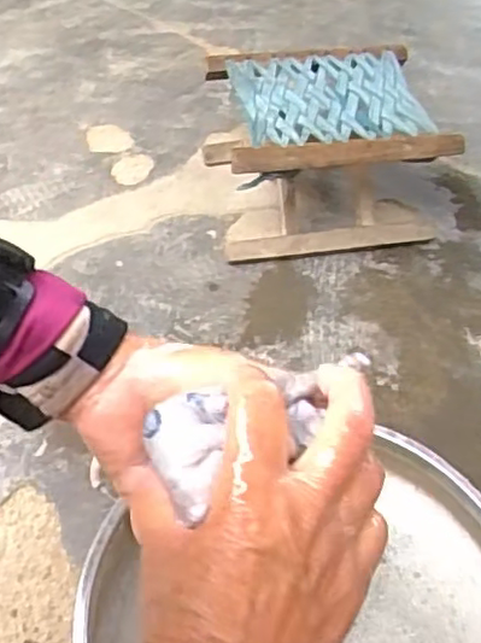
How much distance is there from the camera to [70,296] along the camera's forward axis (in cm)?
34.8

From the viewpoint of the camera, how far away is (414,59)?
1317 mm

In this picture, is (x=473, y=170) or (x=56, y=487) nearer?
(x=56, y=487)

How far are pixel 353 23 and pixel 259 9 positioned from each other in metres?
0.190

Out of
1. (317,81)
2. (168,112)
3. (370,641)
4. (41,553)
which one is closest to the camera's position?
(370,641)

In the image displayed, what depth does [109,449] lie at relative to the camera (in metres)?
0.348

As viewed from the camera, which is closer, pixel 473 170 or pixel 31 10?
pixel 473 170

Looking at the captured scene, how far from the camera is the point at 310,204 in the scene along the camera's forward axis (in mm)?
1029

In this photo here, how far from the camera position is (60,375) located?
34.0 centimetres

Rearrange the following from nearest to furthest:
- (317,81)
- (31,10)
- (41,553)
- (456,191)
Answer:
(41,553) < (317,81) < (456,191) < (31,10)

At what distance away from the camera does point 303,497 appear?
266 millimetres

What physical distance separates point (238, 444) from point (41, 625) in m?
0.480

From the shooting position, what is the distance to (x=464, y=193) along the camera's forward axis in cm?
106.0

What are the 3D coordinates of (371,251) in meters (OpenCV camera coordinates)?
(0.177, -0.094, 0.963)

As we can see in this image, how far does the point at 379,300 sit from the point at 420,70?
1.969ft

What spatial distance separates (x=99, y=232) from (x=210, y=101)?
0.355 m

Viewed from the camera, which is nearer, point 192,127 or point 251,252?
point 251,252

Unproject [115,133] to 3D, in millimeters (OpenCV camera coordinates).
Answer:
(-199, -299, 1137)

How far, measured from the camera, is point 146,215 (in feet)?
3.321

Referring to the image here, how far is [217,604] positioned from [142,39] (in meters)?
1.261

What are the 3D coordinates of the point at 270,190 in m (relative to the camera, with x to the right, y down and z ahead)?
(0.044, -0.191, 1.036)

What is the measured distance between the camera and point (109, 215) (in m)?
1.015

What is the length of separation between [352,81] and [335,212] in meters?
0.181
